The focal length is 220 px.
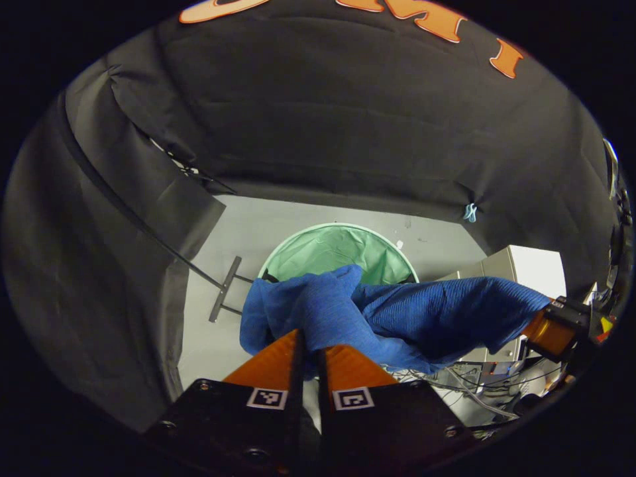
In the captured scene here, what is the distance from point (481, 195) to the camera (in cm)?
88.9

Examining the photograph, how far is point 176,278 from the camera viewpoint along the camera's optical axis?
0.745m

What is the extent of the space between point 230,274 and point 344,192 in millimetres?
640

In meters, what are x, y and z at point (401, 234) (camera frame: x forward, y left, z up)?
(1.038, -0.431, 0.026)

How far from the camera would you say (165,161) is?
1.926 ft

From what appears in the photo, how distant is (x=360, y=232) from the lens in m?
0.481

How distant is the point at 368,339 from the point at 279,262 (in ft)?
1.022

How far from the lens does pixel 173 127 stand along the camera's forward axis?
521mm

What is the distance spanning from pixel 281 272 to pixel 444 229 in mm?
1072

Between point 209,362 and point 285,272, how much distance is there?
593 millimetres

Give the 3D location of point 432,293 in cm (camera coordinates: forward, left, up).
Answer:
(16.0, -10.0, -5.5)

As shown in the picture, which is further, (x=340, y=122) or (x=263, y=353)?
(x=340, y=122)

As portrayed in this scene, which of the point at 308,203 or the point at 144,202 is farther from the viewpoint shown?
the point at 308,203

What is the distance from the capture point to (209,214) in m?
0.899

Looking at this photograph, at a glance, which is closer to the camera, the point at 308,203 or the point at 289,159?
the point at 289,159

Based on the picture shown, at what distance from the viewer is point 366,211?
107.3 centimetres

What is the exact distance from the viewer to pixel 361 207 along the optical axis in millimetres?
1036
